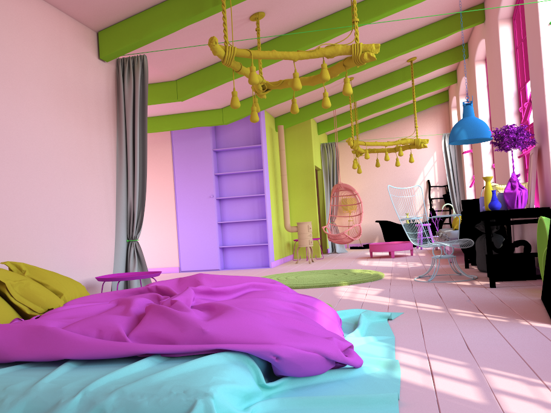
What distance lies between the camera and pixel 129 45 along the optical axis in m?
5.50

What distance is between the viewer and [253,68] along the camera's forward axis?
5006mm

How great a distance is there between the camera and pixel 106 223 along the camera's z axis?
18.0ft

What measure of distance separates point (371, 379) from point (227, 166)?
8.12 m

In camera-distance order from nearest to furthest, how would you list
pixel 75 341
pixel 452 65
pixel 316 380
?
pixel 75 341 → pixel 316 380 → pixel 452 65

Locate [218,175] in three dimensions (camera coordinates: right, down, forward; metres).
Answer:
(-1.11, -0.62, 10.53)

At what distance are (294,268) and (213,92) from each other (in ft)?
11.1

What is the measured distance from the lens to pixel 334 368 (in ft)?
9.32

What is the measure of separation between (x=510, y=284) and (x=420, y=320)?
7.07 feet

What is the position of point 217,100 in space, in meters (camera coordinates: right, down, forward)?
(-0.97, -1.78, 8.99)

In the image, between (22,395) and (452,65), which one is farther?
(452,65)

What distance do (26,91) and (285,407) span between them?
3.46 meters

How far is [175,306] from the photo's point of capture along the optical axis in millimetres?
2738

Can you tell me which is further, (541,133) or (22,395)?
(541,133)

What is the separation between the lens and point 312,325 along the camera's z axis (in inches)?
119

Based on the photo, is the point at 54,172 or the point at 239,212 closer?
the point at 54,172

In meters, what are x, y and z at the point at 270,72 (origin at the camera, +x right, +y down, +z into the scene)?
(-0.09, -2.12, 8.50)

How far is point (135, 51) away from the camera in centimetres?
628

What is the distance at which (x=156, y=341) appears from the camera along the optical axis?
8.43 ft

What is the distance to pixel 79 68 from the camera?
17.1 feet

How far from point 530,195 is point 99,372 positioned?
5247mm

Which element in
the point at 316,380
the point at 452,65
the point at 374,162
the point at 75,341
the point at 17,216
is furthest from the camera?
the point at 374,162

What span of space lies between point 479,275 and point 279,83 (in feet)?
11.5
